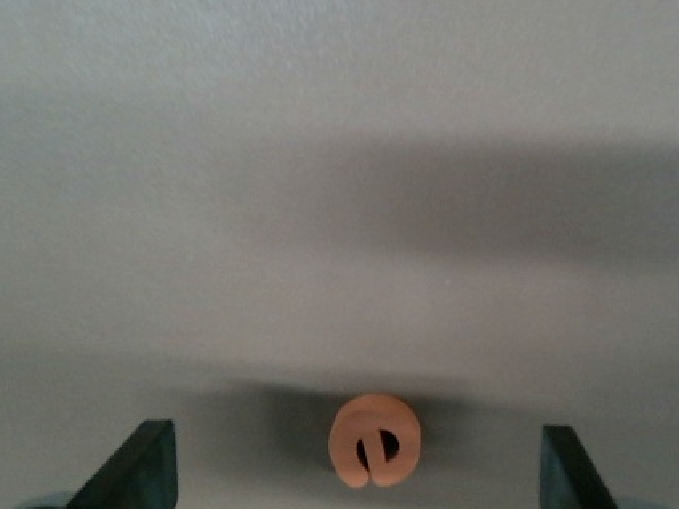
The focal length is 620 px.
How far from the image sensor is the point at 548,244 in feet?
0.535

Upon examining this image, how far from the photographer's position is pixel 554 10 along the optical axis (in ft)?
0.485

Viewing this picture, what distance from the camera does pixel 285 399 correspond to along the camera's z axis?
0.612 ft

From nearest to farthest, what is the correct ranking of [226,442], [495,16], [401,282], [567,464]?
[567,464]
[495,16]
[401,282]
[226,442]

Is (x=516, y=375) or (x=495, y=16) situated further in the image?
(x=516, y=375)

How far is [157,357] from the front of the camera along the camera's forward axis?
0.189 m

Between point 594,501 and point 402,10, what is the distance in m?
0.120

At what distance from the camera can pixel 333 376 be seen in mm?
182

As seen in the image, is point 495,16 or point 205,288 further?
point 205,288

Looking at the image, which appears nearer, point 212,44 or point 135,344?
point 212,44

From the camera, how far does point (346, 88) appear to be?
161 millimetres

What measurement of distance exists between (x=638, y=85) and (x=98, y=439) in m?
0.185

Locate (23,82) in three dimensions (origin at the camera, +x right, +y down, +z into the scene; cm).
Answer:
(-8.6, -4.7, 17.4)

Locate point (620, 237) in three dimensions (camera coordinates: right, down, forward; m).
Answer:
(0.075, -0.004, 0.160)

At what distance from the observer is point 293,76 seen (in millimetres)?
162

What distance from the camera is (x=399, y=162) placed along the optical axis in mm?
164

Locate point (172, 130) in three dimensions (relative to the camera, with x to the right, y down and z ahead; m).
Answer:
(-0.045, -0.034, 0.171)

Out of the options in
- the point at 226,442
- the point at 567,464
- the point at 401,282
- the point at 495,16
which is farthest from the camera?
the point at 226,442

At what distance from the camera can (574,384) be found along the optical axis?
17.2 centimetres

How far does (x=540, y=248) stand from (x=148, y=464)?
0.356 feet

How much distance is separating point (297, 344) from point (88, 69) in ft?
0.309

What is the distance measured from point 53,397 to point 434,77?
147 millimetres

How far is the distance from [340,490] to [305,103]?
0.115m
